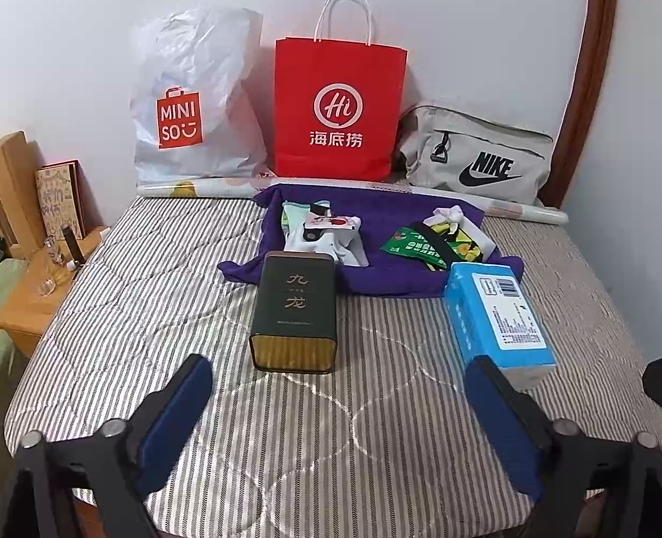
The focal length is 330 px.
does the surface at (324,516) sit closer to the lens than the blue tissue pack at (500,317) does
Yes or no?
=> yes
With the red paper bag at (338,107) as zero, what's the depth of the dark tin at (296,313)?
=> -0.232 meters
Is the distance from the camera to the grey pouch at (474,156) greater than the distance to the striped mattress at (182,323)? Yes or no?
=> yes
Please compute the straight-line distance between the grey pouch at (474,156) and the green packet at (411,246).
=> 0.263 meters
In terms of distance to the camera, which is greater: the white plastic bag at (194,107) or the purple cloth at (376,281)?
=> the white plastic bag
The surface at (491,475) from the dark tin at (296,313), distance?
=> 0.252 meters
